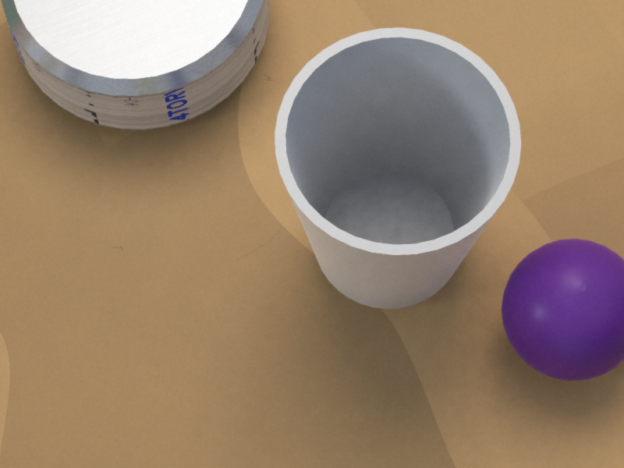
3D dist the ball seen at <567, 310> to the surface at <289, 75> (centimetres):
13.1
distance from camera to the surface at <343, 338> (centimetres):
55.9
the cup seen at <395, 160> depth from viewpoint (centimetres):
56.6
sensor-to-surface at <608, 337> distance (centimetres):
52.1
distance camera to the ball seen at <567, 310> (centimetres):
51.9
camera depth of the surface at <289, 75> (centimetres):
59.0
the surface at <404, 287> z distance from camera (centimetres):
52.8
